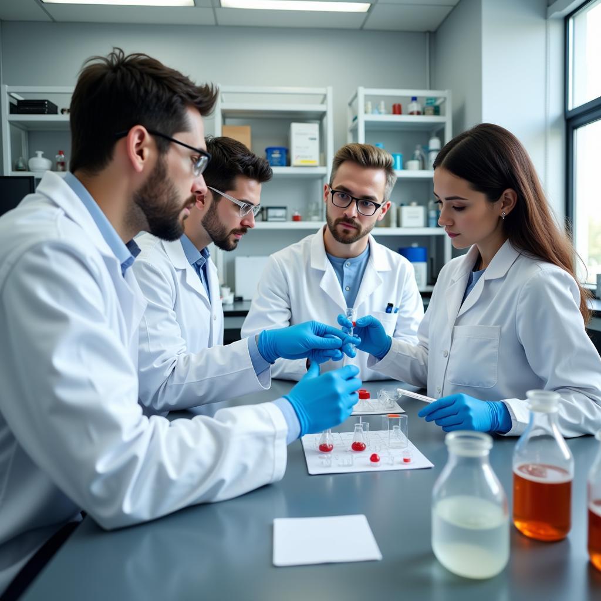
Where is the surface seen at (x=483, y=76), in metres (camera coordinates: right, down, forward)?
(1.17, -1.42, 3.17)

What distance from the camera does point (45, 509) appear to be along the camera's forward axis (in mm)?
887

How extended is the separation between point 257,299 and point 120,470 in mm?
1418

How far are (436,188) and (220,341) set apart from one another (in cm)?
103

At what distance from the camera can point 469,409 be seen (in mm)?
1101

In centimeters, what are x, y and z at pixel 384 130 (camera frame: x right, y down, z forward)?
(65, -132, 385)

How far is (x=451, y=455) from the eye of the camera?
64 cm

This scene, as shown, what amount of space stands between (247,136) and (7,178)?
1527 mm

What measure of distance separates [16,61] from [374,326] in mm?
3623

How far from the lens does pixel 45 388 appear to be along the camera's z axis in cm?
73

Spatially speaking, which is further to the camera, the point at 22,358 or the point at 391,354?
the point at 391,354

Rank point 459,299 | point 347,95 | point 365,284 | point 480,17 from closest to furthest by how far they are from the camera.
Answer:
point 459,299
point 365,284
point 480,17
point 347,95

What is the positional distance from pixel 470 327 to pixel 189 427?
85cm

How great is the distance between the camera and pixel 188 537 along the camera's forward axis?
30.1 inches

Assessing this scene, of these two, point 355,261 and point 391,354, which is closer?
point 391,354

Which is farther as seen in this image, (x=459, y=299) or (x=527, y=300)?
(x=459, y=299)

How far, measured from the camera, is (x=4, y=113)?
3281 millimetres

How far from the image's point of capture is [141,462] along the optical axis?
2.55 feet

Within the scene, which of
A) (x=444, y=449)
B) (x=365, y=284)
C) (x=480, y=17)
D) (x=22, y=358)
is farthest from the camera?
(x=480, y=17)

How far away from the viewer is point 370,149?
7.02ft

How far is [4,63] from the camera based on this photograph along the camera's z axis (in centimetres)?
369

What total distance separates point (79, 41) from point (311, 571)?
13.6ft

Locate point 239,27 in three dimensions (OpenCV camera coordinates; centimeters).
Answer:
(-46, -207, 377)
